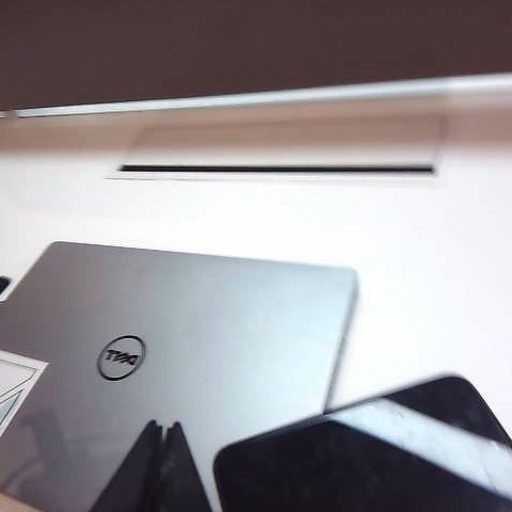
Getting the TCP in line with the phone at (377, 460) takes 9.8 centimeters right and 15.7 centimeters down.
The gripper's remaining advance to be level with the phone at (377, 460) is 11.1 centimeters.
